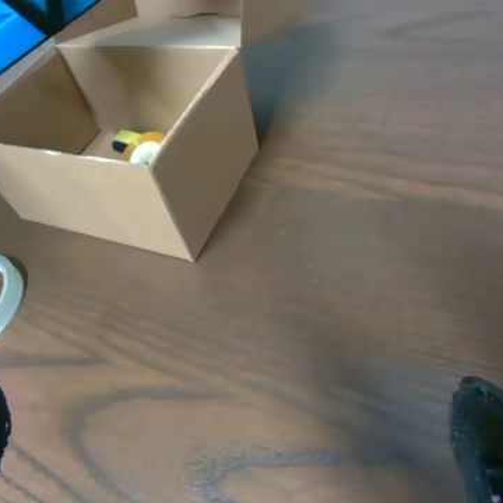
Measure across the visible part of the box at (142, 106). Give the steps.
Actual span ≈ 21.3 cm
Edge pixels: (24, 72), (256, 139)
Span in pixels = √((256 - 24)² + (139 - 72)²) = 241 px
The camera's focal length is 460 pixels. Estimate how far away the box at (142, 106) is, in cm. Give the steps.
Distance = focal length · actual span / span in pixels = 460 · 21.3 / 241 = 40.7 cm
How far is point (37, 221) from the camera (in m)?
0.412
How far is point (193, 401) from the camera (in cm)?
28.1
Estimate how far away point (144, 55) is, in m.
0.382
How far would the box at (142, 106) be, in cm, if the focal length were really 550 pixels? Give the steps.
Distance = focal length · actual span / span in pixels = 550 · 21.3 / 241 = 48.6 cm
